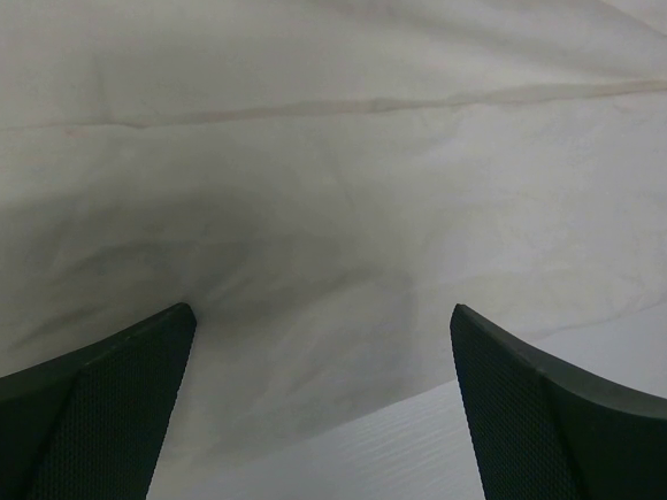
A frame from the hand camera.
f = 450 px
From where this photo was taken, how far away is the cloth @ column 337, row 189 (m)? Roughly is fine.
The camera is 0.16 metres from the cloth @ column 337, row 189.

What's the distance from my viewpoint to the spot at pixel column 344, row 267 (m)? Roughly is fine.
0.17 metres.

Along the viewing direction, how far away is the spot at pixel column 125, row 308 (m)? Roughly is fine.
The depth is 0.14 metres.

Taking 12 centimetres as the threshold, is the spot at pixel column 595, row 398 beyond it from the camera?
no

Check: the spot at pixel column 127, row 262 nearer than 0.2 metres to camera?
yes

